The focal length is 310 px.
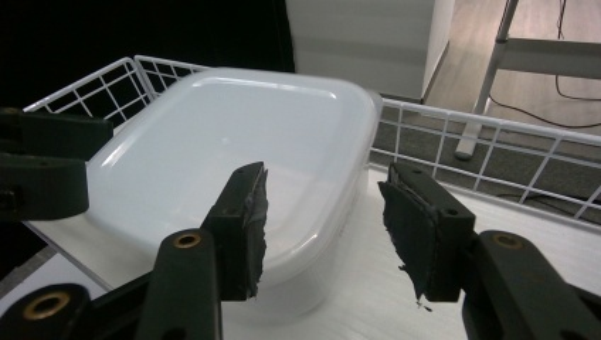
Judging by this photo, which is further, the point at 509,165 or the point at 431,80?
the point at 431,80

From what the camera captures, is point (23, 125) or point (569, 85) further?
point (569, 85)

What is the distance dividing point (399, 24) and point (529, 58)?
0.580 m

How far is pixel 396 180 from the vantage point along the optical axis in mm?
99

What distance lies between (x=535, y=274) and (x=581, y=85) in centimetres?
221.2

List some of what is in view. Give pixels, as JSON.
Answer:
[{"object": "white wire basket", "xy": [454, 133]}]

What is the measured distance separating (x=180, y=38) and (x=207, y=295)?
1.383m

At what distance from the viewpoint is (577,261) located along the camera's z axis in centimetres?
15.9

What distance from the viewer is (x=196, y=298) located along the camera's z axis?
50mm

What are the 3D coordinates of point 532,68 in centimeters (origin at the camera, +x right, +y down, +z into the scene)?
(98.0, -43.0, 128.3)

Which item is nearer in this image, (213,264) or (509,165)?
(213,264)

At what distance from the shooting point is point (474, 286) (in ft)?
0.237

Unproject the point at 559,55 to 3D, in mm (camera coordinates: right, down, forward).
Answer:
(1064, -471, 1250)

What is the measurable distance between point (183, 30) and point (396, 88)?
1149 mm

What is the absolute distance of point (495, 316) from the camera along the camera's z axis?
6.5 cm

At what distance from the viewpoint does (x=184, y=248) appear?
0.205 ft

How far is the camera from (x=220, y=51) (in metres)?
1.423

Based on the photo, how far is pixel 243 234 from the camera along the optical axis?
0.231ft
